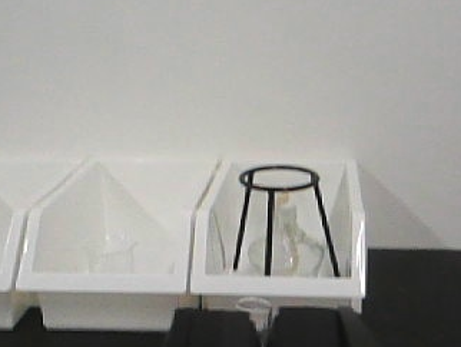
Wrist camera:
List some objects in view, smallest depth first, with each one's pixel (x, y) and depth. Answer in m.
- white plastic bin: [214, 277]; 0.627 m
- white plastic bin: [109, 248]; 0.837 m

